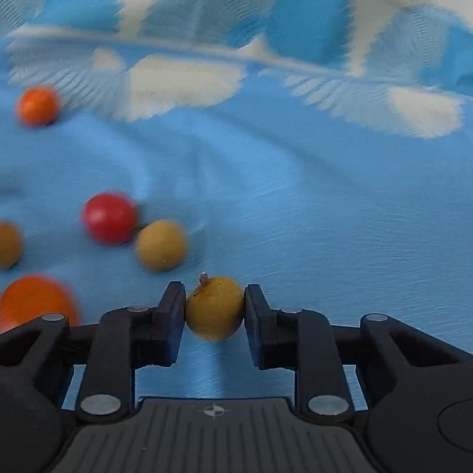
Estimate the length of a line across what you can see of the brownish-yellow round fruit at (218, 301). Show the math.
True size ≈ 2.2 cm
Opposite edges: (199, 336), (232, 279)
Apparent size = √((232 − 199)² + (336 − 279)²) = 66 px
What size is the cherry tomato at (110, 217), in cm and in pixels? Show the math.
True size ≈ 2.9 cm
Opposite edges: (110, 192), (110, 243)
Apparent size = 243 − 192 = 51 px
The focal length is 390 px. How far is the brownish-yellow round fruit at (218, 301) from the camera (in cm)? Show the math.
Distance = focal length × true size ÷ apparent size = 390 × 2.2 ÷ 66 = 13.0 cm
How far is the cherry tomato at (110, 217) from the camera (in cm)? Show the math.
Distance = focal length × true size ÷ apparent size = 390 × 2.9 ÷ 51 = 22.2 cm
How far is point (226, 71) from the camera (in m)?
0.42
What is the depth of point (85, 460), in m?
0.04
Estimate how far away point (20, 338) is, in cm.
7.7
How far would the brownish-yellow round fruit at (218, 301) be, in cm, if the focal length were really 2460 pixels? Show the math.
Distance = focal length × true size ÷ apparent size = 2460 × 2.2 ÷ 66 = 82.0 cm
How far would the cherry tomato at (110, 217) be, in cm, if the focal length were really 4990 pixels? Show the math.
Distance = focal length × true size ÷ apparent size = 4990 × 2.9 ÷ 51 = 283.7 cm
